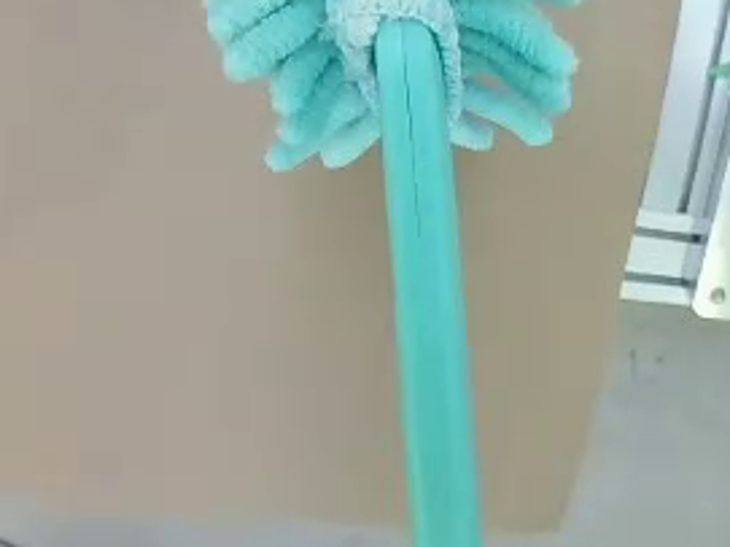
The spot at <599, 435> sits 145.7 centimeters from the camera.
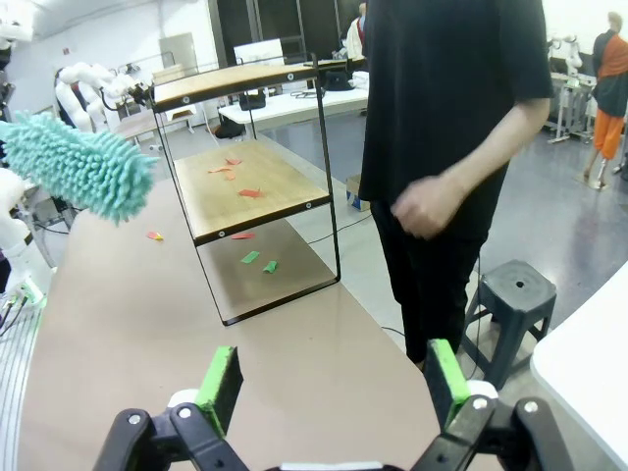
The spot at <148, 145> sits 409.7 centimeters from the camera.
